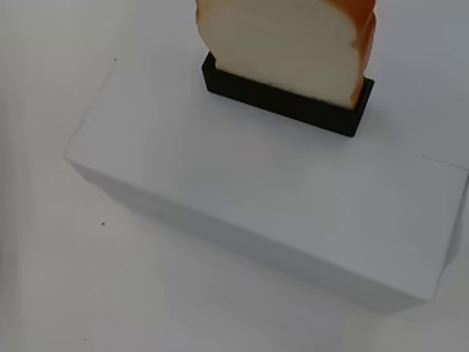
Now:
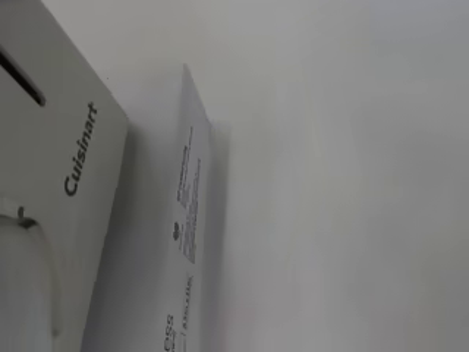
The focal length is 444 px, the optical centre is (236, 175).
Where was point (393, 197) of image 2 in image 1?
[71, 123]
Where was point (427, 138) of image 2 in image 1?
[85, 89]
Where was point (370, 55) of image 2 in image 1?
[54, 45]
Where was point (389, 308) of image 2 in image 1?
[71, 174]
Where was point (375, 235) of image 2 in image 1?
[64, 143]
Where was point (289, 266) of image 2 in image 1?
[24, 169]
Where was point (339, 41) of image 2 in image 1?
[36, 39]
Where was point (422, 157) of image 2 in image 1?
[84, 99]
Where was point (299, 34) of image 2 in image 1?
[13, 38]
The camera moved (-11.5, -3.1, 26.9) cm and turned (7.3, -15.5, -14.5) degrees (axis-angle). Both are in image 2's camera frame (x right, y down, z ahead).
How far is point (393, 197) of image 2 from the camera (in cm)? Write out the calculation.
In image 1: (71, 123)
Lens distortion: small
With the camera's turn undone = (71, 123) rotated by (-7.3, 15.5, 14.5) degrees = (208, 158)
Disparity in x = 208 − 393 = -185 px
Pixels from centre = 208 − 236 = -28 px
Depth = (focal length × move right − pixels from centre × move ahead) ÷ disparity = (444 × (-11.5) − (-28) × 26.9) ÷ (-185) = (-5106 − (-753.2)) ÷ (-185) = -4352.8 ÷ (-185) = 23.5 cm
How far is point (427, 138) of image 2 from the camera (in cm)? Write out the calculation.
In image 1: (85, 89)
Lens distortion: small
With the camera's turn undone = (85, 89) rotated by (-7.3, 15.5, 14.5) degrees = (228, 131)
Disparity in x = 228 − 427 = -199 px
Pixels from centre = 228 − 236 = -8 px
Depth = (focal length × move right − pixels from centre × move ahead) ÷ disparity = (444 × (-11.5) − (-8) × 26.9) ÷ (-199) = (-5106 − (-215.2)) ÷ (-199) = -4890.8 ÷ (-199) = 24.6 cm
